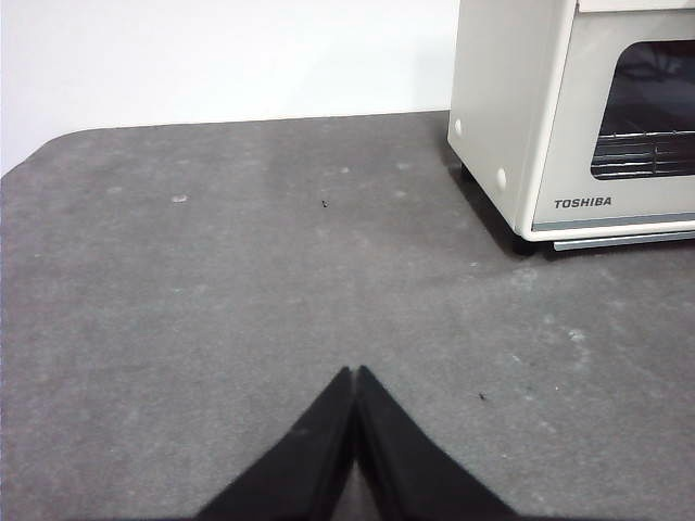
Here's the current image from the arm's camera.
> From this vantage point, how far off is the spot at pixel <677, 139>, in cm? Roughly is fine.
about 33 centimeters
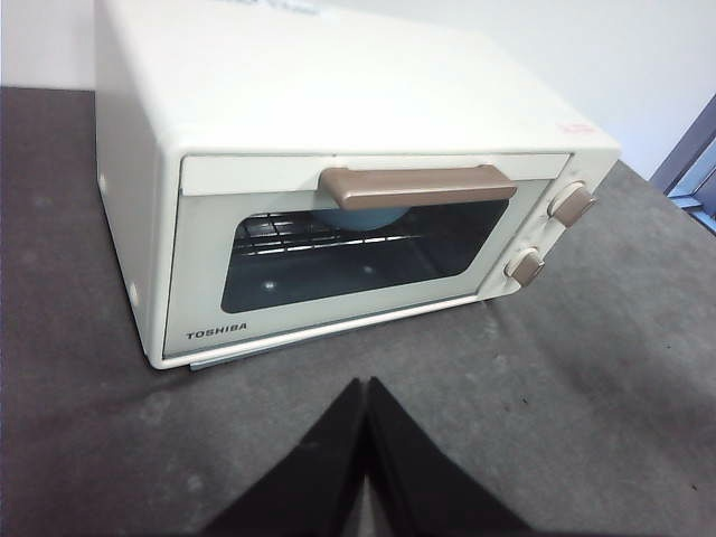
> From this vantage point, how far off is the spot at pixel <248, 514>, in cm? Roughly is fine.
about 7 centimeters
